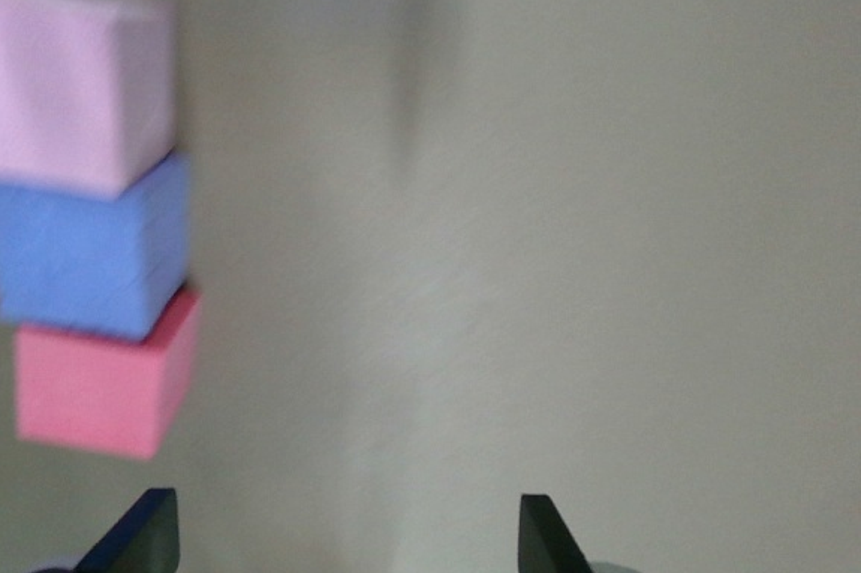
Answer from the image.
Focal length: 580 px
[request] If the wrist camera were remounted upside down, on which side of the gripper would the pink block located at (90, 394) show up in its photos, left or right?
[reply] right
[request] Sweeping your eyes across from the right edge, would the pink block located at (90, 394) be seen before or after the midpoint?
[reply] after
